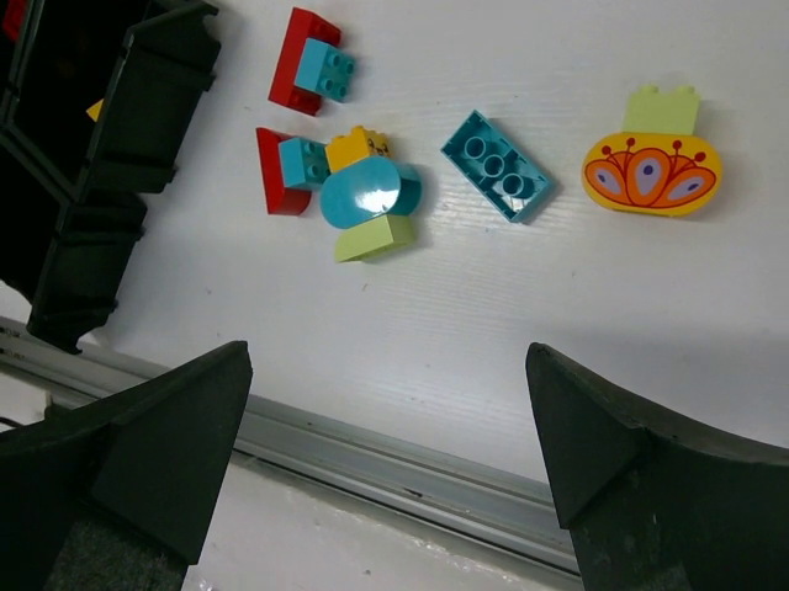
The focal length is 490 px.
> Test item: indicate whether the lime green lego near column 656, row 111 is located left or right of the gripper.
right
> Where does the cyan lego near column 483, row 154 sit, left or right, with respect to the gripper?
right
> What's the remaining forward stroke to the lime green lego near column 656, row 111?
about 13.8cm
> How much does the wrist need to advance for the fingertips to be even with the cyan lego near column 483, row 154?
about 16.4cm
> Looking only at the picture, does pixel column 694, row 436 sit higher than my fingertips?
no
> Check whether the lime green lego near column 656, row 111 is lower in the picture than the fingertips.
no
